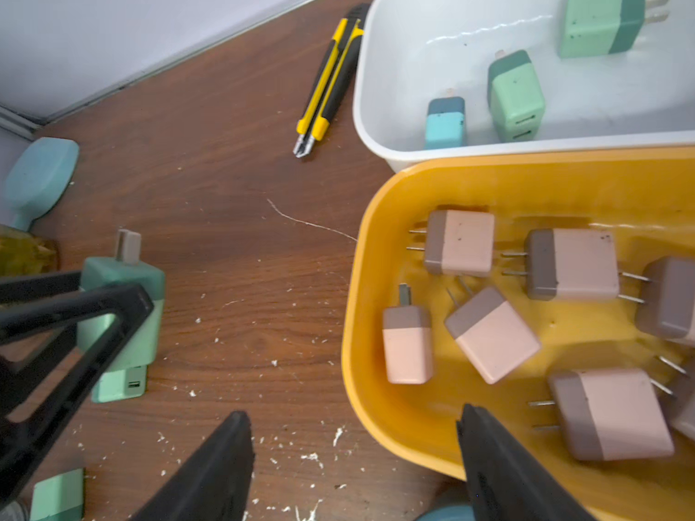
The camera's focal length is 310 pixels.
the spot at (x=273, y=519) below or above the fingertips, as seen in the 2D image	below
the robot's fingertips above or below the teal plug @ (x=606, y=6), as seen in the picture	below
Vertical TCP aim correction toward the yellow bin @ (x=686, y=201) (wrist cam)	up
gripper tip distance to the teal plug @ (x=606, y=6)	31.0 cm
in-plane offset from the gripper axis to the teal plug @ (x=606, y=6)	right 18.4 cm / up 13.7 cm
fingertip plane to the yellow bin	10.7 cm
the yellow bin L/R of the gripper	right
